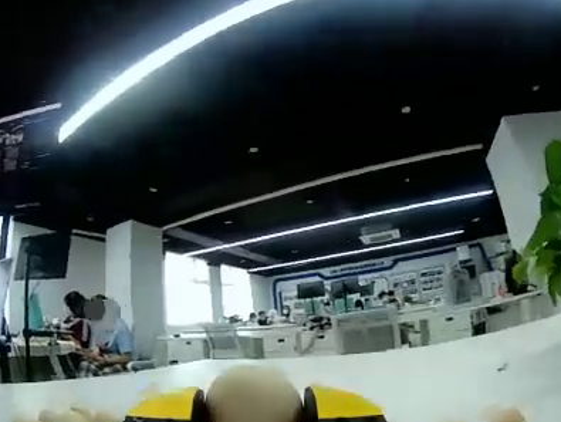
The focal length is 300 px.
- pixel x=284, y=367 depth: 33.2 in
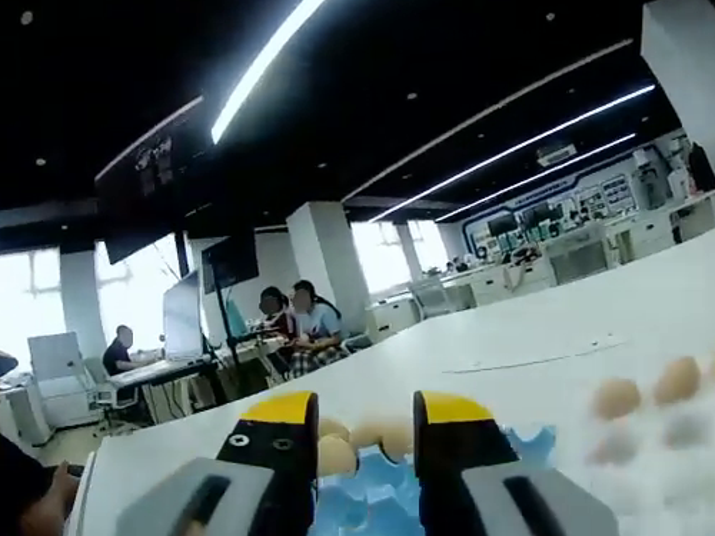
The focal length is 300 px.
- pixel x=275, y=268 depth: 209.1 in
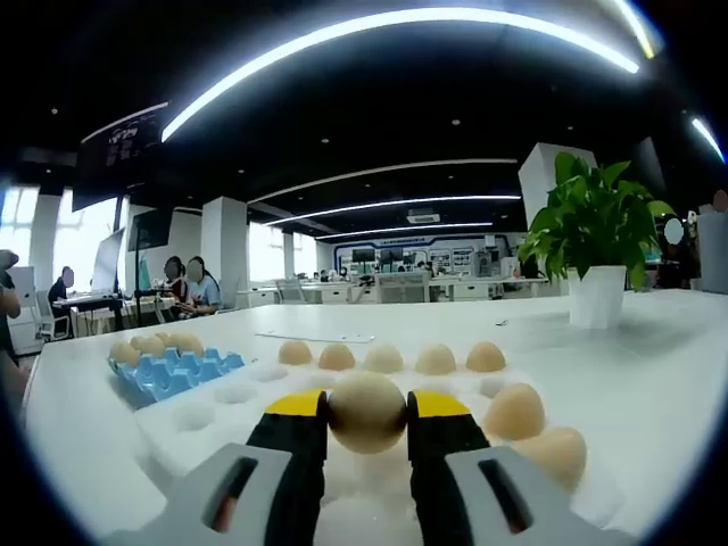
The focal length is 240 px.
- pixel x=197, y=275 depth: 79.0 in
